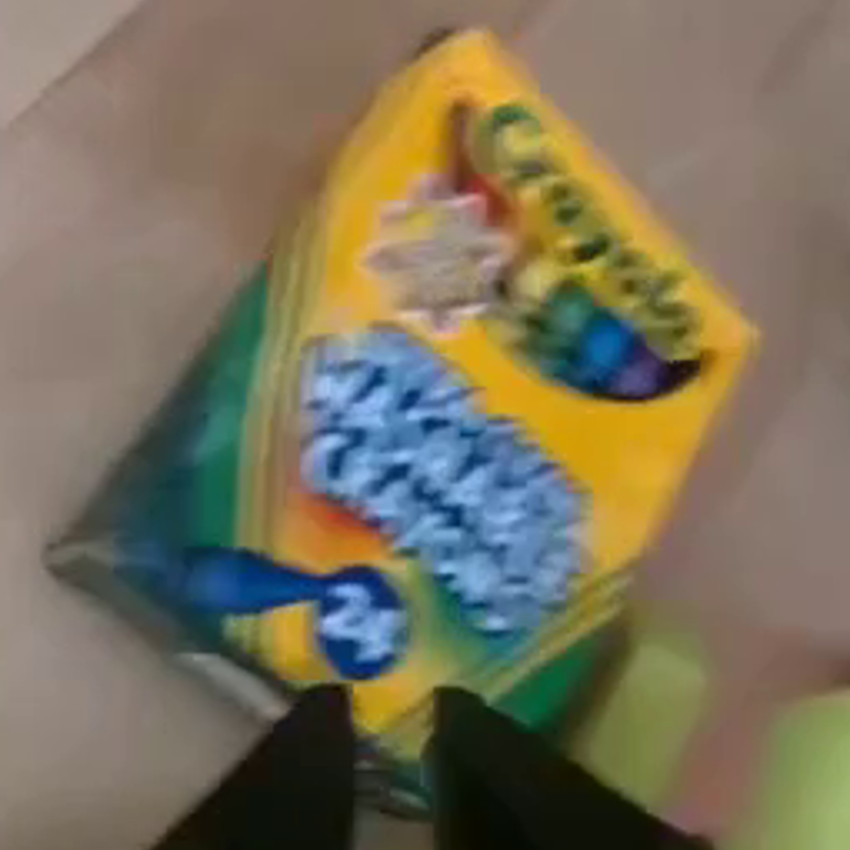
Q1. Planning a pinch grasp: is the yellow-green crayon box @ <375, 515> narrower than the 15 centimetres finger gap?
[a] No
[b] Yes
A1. b

